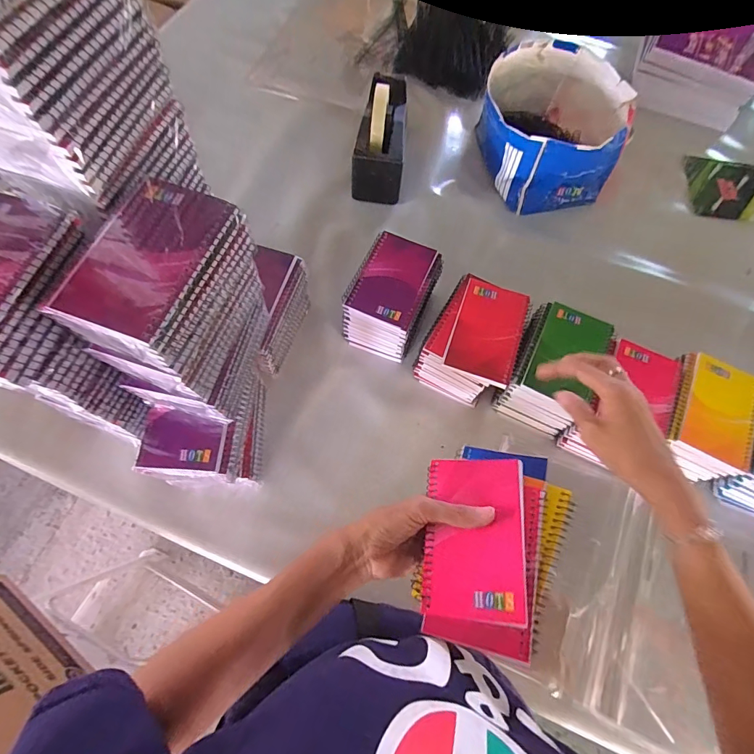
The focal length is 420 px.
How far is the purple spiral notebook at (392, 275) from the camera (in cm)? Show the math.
Edge pixels: (408, 240), (374, 317)
True size ≈ 11.2 cm
Apparent size = sqrt((408 - 374)^2 + (317 - 240)^2) = 84 px
Depth = focal length * true size / apparent size = 420 * 11.2 / 84 = 56.0 cm
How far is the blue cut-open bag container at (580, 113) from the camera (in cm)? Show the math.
Edge pixels: (555, 39), (555, 210)
True size ≈ 28.5 cm
Apparent size = 210 - 39 = 171 px
Depth = focal length * true size / apparent size = 420 * 28.5 / 171 = 70.0 cm
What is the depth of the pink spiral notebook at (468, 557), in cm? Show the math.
Edge pixels: (475, 460), (475, 622)
True size ≈ 13.8 cm
Apparent size = 622 - 460 = 162 px
Depth = focal length * true size / apparent size = 420 * 13.8 / 162 = 35.8 cm
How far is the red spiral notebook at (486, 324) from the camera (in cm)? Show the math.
Edge pixels: (504, 288), (475, 377)
True size ≈ 11.7 cm
Apparent size = sqrt((504 - 475)^2 + (377 - 288)^2) = 94 px
Depth = focal length * true size / apparent size = 420 * 11.7 / 94 = 52.3 cm
